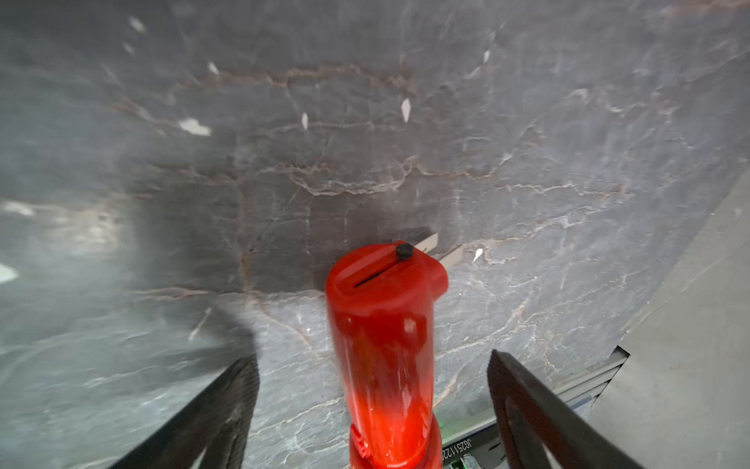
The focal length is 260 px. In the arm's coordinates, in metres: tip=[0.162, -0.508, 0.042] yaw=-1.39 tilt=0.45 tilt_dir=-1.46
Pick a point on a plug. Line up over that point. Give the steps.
Plug: pixel (428, 242)
Going straight down, the gripper lands at: (375, 372)
Offset right in the picture ≈ 0.036 m
Offset up in the picture ≈ 0.030 m
Picture right, in the arm's axes = (cos(yaw), sin(yaw)) = (cos(-1.39), sin(-1.39)) = (0.180, -0.984)
Picture up, in the arm's axes = (-sin(yaw), cos(yaw)) = (0.984, 0.180)
Move = offset right × picture right + offset up × picture up = 0.036 × (0.180, -0.984) + 0.030 × (0.984, 0.180) = (0.036, -0.030) m
Target = tip + move = (0.162, -0.508) + (0.036, -0.030) = (0.198, -0.538) m
Length of the move = √(0.036² + (-0.030)²) = 0.047 m
Lined up already (within 0.02 m)? 0.047 ≥ 0.02, so no
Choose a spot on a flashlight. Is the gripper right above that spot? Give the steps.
Flashlight: pixel (381, 332)
Going straight down, the gripper lands at: (375, 372)
Offset right in the picture ≈ -0.001 m
Offset up in the picture ≈ 0.028 m
Picture right, in the arm's axes = (cos(yaw), sin(yaw)) = (cos(-1.39), sin(-1.39)) = (0.180, -0.984)
Picture up, in the arm's axes = (-sin(yaw), cos(yaw)) = (0.984, 0.180)
Move = offset right × picture right + offset up × picture up = -0.001 × (0.180, -0.984) + 0.028 × (0.984, 0.180) = (0.027, 0.006) m
Target = tip + move = (0.162, -0.508) + (0.027, 0.006) = (0.189, -0.502) m
Length of the move = √(0.027² + 0.006²) = 0.028 m
Lined up (within 0.02 m)? 0.028 ≥ 0.02, so no
